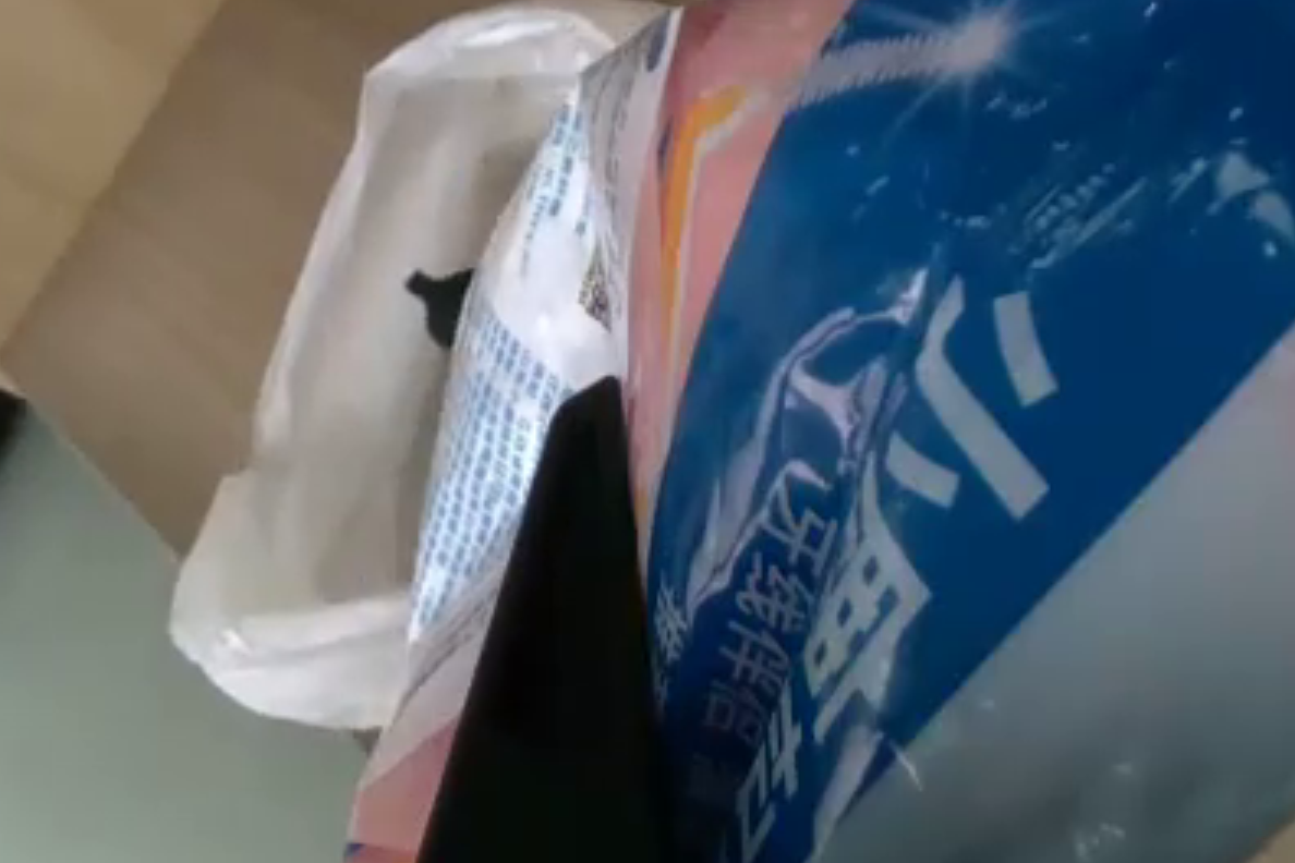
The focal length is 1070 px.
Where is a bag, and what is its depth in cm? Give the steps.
Pixel: (289, 619)
Endpoints: (261, 712), (523, 4)
Size in the image = √((523 - 261)² + (712 - 4)²) = 755 px
Real size ≈ 31.5 cm
Depth = focal length × real size / size in the image = 1070 × 31.5 / 755 = 44.6 cm
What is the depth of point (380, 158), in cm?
48.4
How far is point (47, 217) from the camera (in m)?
0.719
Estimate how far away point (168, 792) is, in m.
1.544
